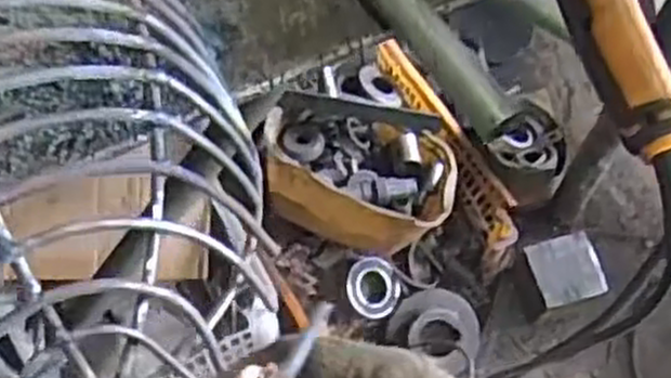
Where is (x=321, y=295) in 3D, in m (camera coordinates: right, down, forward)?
(-0.020, 0.155, 1.264)

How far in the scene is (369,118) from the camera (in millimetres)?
1265

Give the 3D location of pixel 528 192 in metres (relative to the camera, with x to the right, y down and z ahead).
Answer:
(0.301, 0.006, 1.354)

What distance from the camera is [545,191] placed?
52.98 inches

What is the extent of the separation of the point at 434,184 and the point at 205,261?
1.091ft

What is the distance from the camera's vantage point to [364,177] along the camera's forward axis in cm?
121.7

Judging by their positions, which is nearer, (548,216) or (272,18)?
(272,18)

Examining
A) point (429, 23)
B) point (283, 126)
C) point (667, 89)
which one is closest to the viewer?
point (667, 89)

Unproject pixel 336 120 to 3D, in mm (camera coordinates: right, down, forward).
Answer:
(1, -97, 1259)

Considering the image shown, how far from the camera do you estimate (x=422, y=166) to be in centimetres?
123.4

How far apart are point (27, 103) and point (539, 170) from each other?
100.7cm

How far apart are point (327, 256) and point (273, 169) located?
171 mm

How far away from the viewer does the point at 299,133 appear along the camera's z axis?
49.16 inches

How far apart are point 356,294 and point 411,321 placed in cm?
8.9

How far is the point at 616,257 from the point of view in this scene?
1426mm

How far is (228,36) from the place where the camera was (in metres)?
0.48

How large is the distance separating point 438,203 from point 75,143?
80.8cm

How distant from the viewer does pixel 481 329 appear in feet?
4.21

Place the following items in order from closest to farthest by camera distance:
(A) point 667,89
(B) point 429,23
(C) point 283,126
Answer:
(A) point 667,89, (B) point 429,23, (C) point 283,126

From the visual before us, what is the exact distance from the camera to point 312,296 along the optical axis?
4.102ft

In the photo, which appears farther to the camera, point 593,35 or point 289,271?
point 289,271

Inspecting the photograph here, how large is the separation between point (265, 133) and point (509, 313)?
463 millimetres
